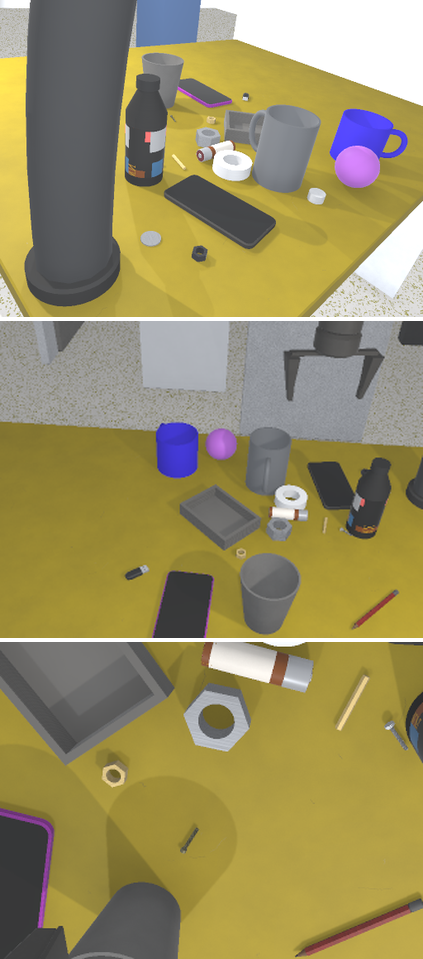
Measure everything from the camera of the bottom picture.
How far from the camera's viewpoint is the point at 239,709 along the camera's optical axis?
35.5 centimetres

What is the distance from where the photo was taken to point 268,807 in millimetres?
407

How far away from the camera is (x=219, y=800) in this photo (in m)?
0.410

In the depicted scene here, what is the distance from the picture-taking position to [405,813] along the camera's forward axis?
1.294 feet

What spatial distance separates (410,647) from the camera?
343 mm

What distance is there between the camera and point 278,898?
441 mm

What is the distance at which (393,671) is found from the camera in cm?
35.0

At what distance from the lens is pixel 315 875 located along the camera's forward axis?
42.7 centimetres

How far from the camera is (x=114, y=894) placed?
455 millimetres

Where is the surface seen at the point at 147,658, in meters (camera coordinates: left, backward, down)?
(0.041, -0.359, -0.093)
